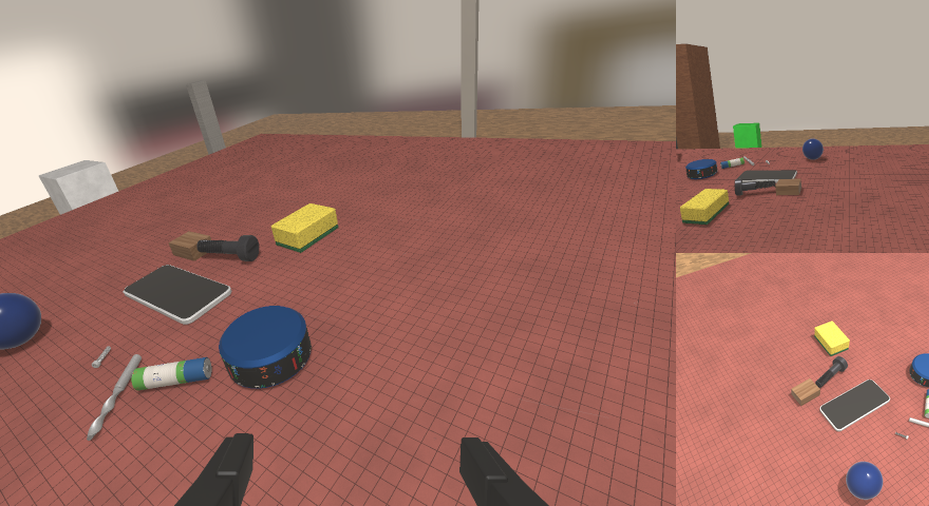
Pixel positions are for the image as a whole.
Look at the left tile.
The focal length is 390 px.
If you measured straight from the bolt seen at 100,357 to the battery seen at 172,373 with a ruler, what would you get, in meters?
0.12 meters
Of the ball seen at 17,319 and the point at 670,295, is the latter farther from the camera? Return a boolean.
False
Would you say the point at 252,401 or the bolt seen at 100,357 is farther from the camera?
The bolt seen at 100,357
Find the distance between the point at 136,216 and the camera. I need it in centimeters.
81 centimeters
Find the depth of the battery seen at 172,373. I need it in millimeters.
371 millimeters
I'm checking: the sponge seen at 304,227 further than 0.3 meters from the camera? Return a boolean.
True
